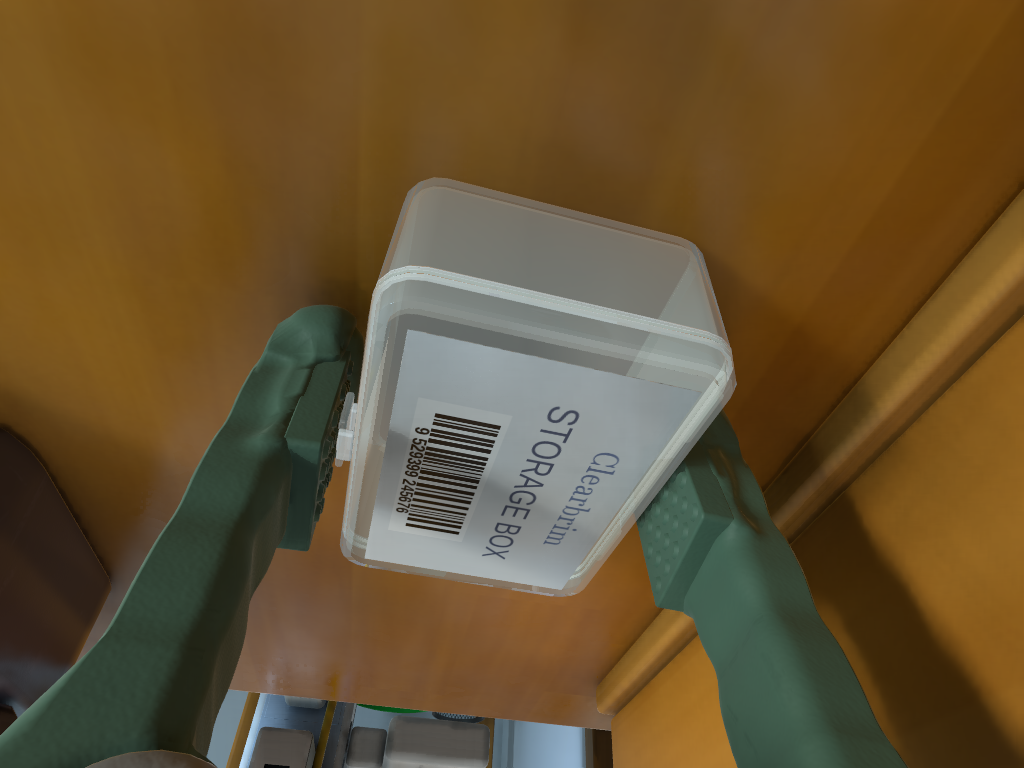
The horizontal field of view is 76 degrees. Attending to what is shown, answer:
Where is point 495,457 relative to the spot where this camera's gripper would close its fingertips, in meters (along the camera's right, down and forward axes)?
(0.000, 0.007, -0.024)

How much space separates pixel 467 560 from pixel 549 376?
59 millimetres

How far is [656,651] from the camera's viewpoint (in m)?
0.227

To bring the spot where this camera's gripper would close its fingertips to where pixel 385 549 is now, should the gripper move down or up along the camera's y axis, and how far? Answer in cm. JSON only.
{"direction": "down", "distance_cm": 2.9}

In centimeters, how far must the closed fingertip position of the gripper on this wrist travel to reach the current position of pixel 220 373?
6.6

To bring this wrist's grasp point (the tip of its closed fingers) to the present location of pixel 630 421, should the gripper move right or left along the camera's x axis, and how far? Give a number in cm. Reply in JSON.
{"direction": "right", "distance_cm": 2.1}

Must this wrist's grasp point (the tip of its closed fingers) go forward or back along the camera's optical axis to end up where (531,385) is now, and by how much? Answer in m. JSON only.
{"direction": "back", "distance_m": 0.037}

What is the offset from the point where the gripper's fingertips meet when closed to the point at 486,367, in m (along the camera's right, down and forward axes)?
(-0.001, -0.008, -0.040)

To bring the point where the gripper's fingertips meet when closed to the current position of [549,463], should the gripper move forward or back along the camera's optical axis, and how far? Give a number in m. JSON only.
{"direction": "back", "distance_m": 0.023}

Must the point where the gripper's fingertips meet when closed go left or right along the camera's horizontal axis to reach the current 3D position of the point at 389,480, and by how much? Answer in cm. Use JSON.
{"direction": "left", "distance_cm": 2.0}

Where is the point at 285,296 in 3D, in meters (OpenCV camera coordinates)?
(-0.045, -0.017, 0.131)

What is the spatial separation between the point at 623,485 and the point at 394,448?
0.041 meters

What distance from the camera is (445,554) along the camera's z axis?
0.452 feet

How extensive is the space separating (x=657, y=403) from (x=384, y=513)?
2.29 inches

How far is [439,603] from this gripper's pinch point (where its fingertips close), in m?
0.124

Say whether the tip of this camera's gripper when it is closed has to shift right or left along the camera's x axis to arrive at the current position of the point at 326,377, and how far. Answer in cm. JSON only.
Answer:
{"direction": "left", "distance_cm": 2.9}

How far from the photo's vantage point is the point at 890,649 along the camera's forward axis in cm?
12.6

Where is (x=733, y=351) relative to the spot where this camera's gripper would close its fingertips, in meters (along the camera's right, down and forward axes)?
(0.048, -0.012, 0.001)

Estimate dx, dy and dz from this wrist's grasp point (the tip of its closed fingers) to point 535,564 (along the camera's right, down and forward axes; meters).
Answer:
(0.007, 0.033, 0.004)

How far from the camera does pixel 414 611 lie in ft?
0.785
